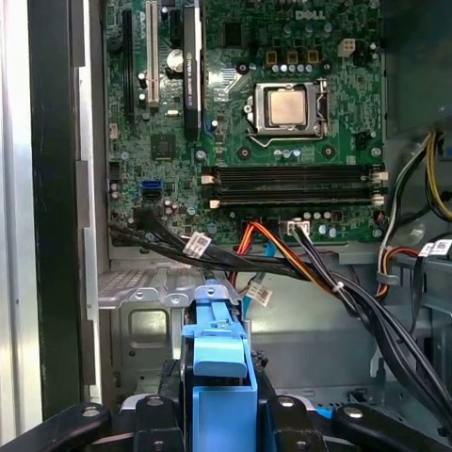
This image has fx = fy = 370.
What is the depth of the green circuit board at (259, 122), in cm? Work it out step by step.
Actual size ≈ 24.5 cm
Opposite edges: (108, 122), (382, 122)
Size in the image = 382 - 108 = 274 px
Depth = focal length × actual size / size in the image = 370 × 24.5 / 274 = 33.1 cm
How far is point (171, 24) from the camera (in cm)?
32.0
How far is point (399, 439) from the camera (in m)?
0.093
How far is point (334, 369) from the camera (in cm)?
35.5
